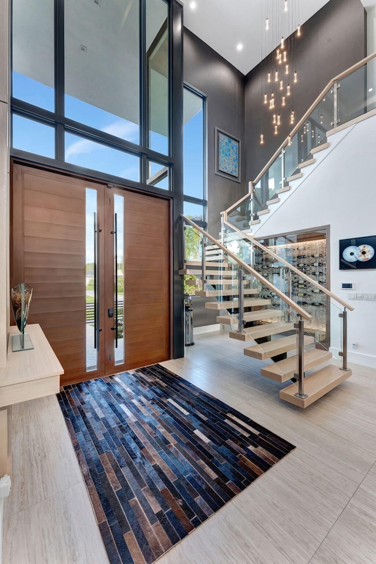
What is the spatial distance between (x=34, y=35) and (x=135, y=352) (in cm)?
465

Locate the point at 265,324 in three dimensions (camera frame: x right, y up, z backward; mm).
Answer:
(1134, -617, -3549)

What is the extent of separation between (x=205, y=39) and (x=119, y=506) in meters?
9.72

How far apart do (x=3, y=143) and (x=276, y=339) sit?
3.44 m

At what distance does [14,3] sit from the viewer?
9.91 feet

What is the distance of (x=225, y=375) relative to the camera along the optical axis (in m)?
3.64

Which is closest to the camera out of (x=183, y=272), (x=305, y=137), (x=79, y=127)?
(x=79, y=127)

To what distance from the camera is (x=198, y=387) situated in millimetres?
3240

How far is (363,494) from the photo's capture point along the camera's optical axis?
1.65 m

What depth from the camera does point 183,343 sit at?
14.6 feet

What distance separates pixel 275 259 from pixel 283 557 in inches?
165

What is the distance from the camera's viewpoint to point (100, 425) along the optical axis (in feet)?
7.99

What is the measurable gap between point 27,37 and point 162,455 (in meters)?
5.11

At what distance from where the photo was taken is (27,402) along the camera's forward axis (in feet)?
9.79

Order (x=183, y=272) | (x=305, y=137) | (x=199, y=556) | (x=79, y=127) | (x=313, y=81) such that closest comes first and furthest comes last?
(x=199, y=556)
(x=79, y=127)
(x=183, y=272)
(x=305, y=137)
(x=313, y=81)

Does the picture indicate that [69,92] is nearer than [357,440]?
No

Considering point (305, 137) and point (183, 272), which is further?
point (305, 137)

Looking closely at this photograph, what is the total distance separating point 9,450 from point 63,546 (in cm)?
104

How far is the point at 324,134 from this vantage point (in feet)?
15.6

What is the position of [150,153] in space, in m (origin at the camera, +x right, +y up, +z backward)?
(-0.62, 2.12, -4.00)

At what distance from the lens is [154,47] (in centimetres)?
438

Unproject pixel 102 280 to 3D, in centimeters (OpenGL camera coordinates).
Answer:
(-125, 2, -354)

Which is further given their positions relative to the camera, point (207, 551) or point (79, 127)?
point (79, 127)
